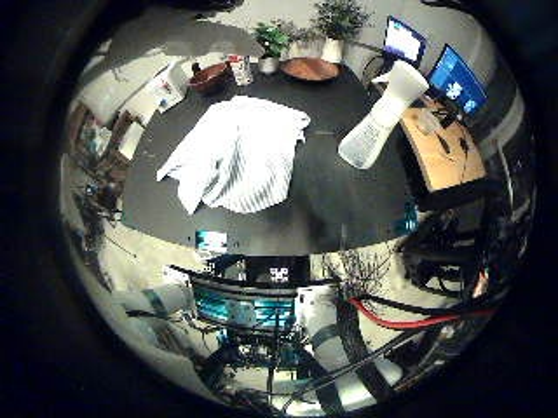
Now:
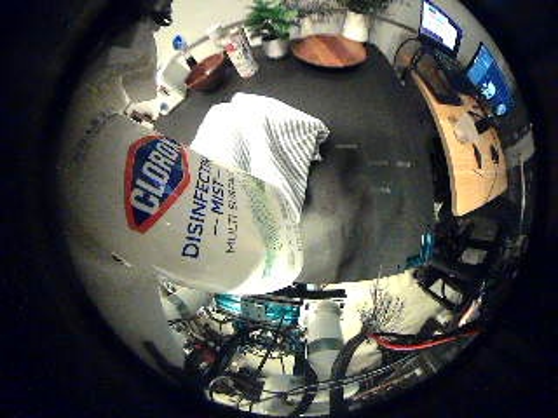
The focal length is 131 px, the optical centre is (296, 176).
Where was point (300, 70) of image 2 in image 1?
[287, 83]
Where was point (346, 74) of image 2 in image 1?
[324, 86]
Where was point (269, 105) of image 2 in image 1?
[262, 102]
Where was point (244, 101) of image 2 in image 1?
[243, 99]
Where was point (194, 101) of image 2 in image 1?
[194, 101]
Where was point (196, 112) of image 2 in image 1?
[195, 110]
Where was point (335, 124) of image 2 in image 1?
[316, 122]
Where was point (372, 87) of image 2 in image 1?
[344, 97]
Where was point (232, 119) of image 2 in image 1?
[231, 113]
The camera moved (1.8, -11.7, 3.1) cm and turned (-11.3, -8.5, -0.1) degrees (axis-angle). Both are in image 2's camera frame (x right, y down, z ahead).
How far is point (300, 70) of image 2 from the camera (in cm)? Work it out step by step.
Match in image 1: (287, 83)
Lens distortion: too large to triangulate
Depth by eye ≈ 36.2 cm
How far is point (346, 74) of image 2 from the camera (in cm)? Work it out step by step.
Match in image 1: (324, 86)
Lens distortion: too large to triangulate
Depth by eye ≈ 34.0 cm
